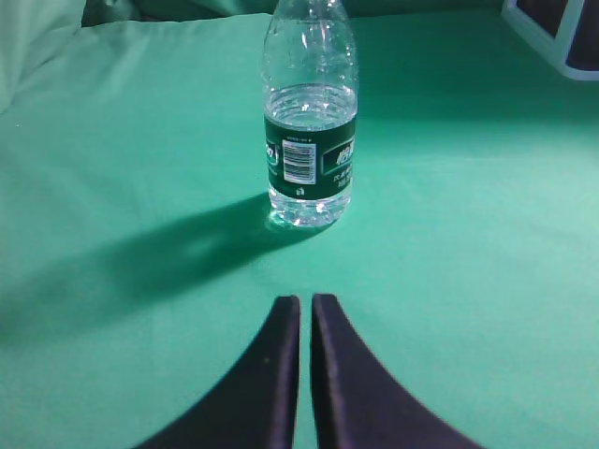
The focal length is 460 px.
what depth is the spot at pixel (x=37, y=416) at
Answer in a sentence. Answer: The depth of the spot at pixel (x=37, y=416) is 23.5 cm.
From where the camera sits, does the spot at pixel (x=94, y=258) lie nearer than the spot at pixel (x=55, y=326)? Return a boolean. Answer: False
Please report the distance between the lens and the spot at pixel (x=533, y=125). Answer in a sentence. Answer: The z-distance from the camera to the spot at pixel (x=533, y=125) is 43.5 cm.
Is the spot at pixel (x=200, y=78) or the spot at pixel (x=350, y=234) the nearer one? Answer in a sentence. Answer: Weighing the spot at pixel (x=200, y=78) against the spot at pixel (x=350, y=234) for camera distance, the nearer is the spot at pixel (x=350, y=234).
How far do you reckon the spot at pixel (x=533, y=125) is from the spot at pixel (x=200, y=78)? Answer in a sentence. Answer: distance from the spot at pixel (x=533, y=125) to the spot at pixel (x=200, y=78) is roughly 35.4 cm
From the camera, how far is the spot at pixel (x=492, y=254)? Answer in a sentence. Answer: The distance from the camera to the spot at pixel (x=492, y=254) is 31.0 cm.
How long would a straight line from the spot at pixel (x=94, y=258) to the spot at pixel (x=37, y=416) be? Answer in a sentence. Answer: The vector from the spot at pixel (x=94, y=258) to the spot at pixel (x=37, y=416) has a length of 10.9 cm.
